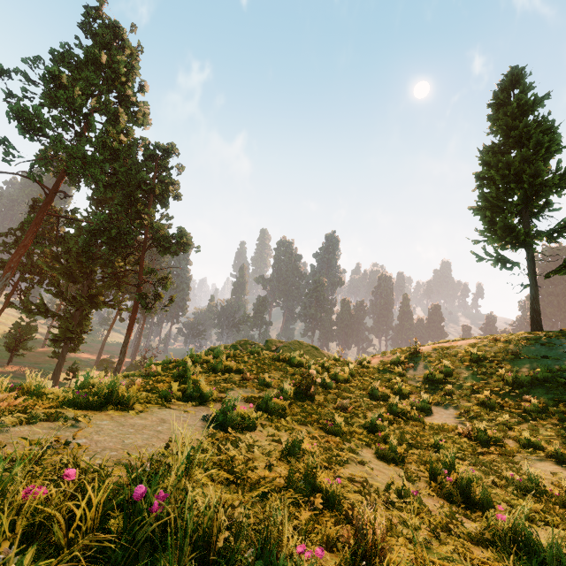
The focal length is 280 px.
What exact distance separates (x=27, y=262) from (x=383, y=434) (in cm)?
5047

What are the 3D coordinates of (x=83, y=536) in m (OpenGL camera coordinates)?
(-0.76, -0.96, -1.08)

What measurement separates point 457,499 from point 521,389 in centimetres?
771

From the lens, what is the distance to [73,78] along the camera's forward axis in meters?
29.3

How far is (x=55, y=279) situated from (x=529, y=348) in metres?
51.0

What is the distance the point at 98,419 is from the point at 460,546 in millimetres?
3950

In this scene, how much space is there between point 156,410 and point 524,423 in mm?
9013

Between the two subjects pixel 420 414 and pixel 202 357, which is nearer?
pixel 420 414

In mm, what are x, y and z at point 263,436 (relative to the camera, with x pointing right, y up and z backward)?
(-285, -2298, -4238)

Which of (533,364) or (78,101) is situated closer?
(533,364)

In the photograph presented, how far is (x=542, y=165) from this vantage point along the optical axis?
14.2 m

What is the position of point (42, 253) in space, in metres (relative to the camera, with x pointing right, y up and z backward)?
(-34.10, 4.21, -40.19)

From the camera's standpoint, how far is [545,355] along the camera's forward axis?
10.2 m

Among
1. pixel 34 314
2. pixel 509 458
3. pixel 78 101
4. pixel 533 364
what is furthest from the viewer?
pixel 34 314

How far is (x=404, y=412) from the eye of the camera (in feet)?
26.0

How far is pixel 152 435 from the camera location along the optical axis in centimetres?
325

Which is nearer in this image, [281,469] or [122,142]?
[281,469]

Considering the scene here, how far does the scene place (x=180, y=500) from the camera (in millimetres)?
1479

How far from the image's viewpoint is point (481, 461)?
518 centimetres

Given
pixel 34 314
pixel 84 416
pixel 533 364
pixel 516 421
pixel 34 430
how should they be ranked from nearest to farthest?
pixel 34 430 < pixel 84 416 < pixel 516 421 < pixel 533 364 < pixel 34 314

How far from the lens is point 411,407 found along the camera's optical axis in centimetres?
863

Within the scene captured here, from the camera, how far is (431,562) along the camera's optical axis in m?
1.99

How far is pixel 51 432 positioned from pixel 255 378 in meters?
6.05
